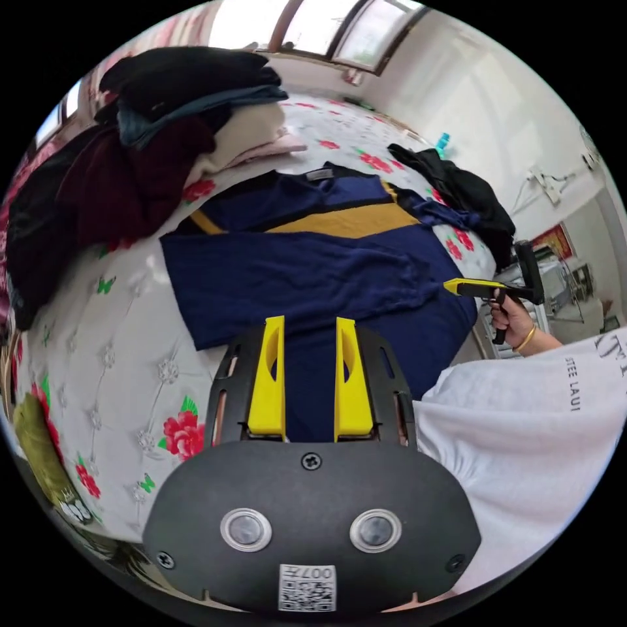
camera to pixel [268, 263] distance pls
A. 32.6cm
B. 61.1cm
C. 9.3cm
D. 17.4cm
A
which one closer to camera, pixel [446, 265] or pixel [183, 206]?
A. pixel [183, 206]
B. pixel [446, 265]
A
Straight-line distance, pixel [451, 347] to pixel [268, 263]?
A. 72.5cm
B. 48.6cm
B
